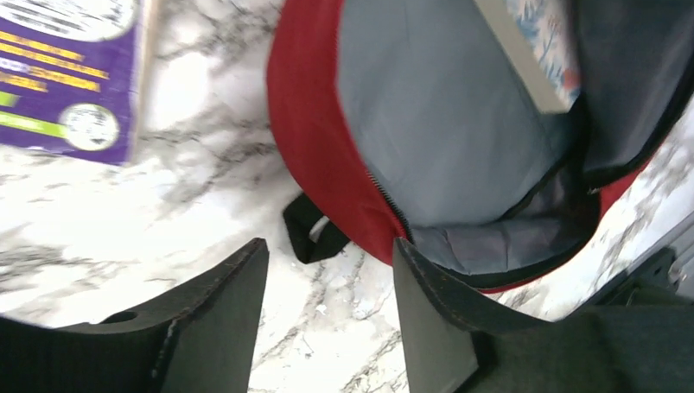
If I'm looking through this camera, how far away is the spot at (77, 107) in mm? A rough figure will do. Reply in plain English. Roughly 183 mm.
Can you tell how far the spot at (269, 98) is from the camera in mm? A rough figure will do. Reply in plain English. Roughly 235 mm.
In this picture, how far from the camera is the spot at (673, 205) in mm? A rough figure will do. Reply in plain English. Roughly 486 mm.
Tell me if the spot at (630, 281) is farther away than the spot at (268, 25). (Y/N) Y
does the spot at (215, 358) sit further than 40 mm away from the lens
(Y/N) Y
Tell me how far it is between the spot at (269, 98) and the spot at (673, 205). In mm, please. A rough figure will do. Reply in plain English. It comes to 546 mm.
